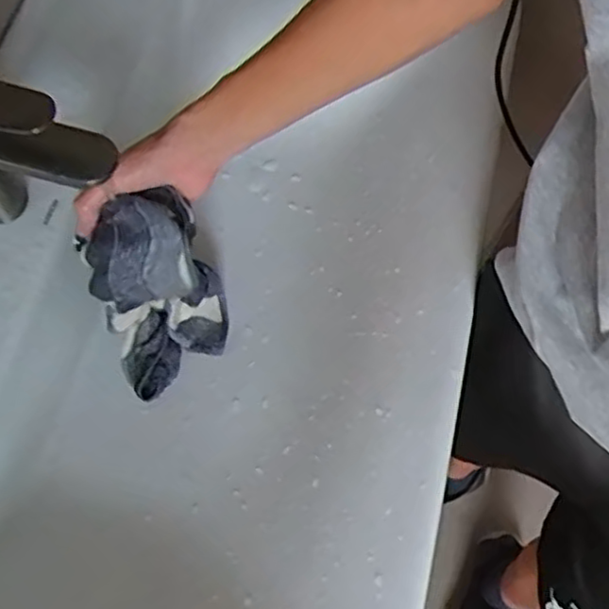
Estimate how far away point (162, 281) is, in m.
0.607
